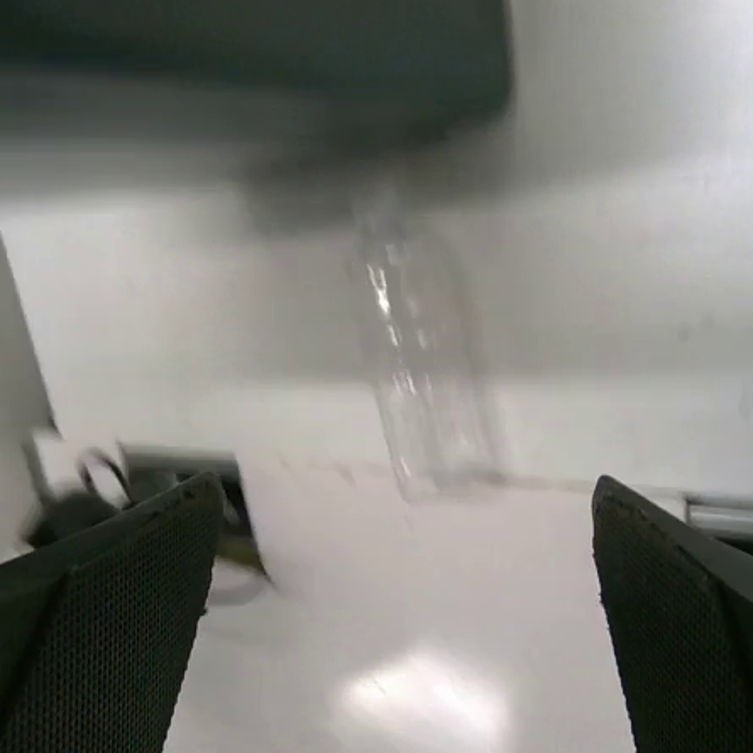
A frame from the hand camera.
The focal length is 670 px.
Operator: Looking down the gripper's axis, how far ahead of the tips is the bottle seen at [405, 271]? A rough figure will do.
Robot: About 0.29 m, forward only.
Operator: Checking alignment with the bottle seen at [405, 271]: does the arm go left or right?
Robot: Left, that's it.
